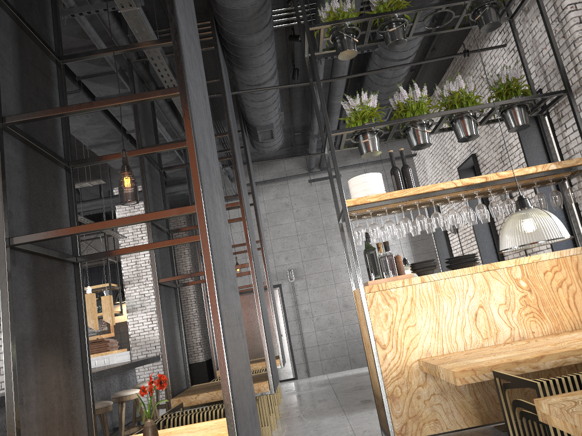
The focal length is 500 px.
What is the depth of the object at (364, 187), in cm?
487.7
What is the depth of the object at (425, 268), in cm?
469.9
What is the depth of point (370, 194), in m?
4.835
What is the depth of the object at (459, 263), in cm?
468.7
